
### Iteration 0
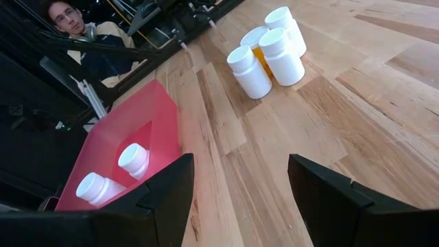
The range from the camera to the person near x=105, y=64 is 76 centimeters.
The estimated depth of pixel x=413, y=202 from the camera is 16 centimeters.
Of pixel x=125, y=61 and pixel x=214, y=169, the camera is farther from pixel x=125, y=61.
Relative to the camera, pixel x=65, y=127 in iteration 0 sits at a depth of 79 centimeters.
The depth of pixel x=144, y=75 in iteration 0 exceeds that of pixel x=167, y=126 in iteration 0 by 37 centimeters.

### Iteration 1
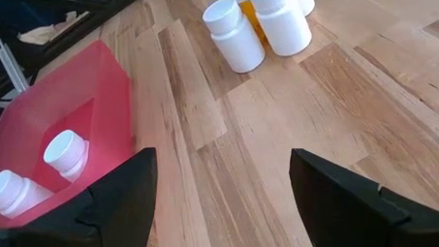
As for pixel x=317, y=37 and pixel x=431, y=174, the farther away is pixel x=317, y=37.
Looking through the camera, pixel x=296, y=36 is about 30 centimeters away.
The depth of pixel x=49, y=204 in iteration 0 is 39 centimeters.
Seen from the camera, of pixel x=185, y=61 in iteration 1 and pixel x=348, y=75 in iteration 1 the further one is pixel x=185, y=61 in iteration 1.
